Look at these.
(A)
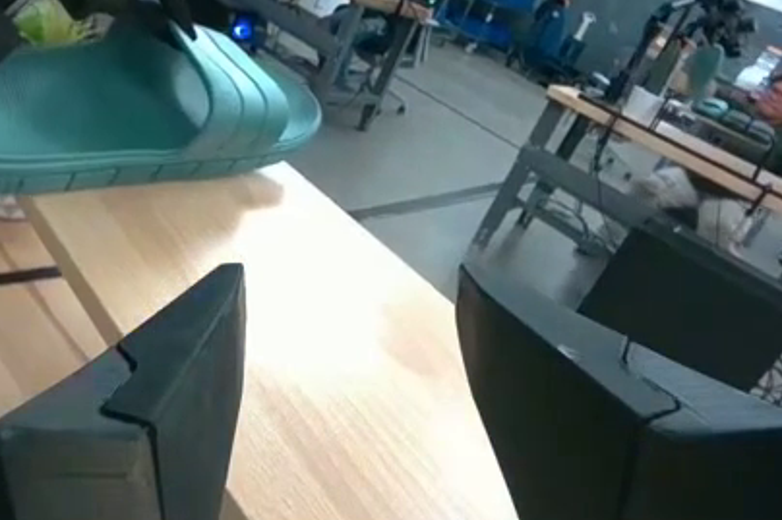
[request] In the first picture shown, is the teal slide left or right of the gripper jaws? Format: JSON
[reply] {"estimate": "left"}
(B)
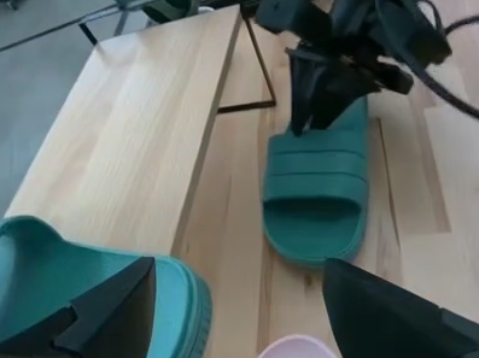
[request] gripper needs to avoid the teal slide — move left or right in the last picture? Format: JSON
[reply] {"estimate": "left"}
